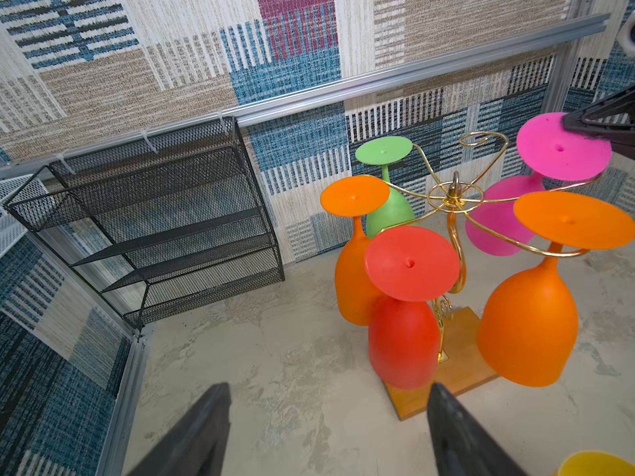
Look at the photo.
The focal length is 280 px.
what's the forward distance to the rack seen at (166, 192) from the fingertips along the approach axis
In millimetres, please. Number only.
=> 355
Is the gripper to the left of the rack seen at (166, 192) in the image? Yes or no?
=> No
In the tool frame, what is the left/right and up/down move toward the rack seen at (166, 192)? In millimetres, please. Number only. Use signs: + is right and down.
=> (-239, 43)
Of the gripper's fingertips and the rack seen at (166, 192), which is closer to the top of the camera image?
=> The rack seen at (166, 192)
